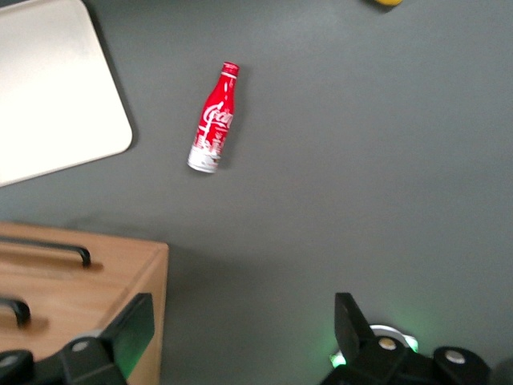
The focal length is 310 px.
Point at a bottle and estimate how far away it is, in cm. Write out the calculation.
Location: (215, 119)
Opposite edges: (199, 171), (233, 63)
Size in the image = √((233 - 199)² + (171 - 63)²) = 113 px
Physical size ≈ 19.1 cm
Depth = focal length × physical size / size in the image = 310 × 19.1 / 113 = 52.4 cm
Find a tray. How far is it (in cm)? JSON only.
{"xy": [57, 88], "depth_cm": 54.9}
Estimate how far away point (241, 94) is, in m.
0.56
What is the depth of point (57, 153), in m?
0.58
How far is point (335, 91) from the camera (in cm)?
56.3
